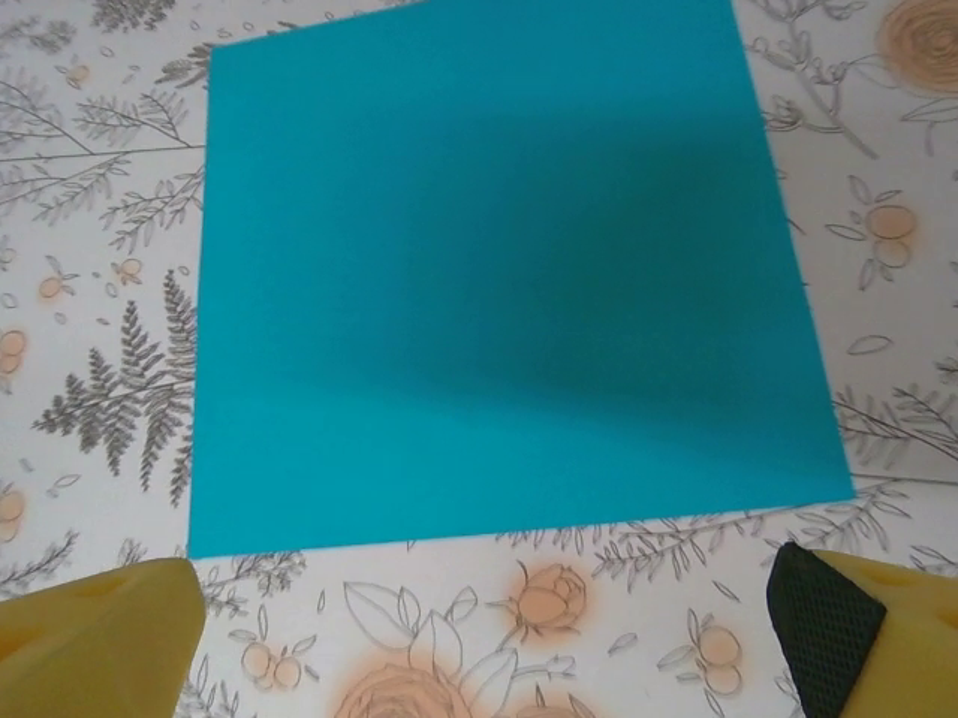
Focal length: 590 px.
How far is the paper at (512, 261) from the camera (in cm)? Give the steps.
True span ≈ 19.3 cm
Opposite edges: (201, 289), (787, 237)
Span in pixels = √((787 − 201)² + (289 − 237)²) = 588 px
Depth = focal length × true span ÷ span in pixels = 590 × 19.3 ÷ 588 = 19.4 cm
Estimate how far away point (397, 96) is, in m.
0.211
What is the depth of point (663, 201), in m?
0.184
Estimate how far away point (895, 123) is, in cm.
17.7
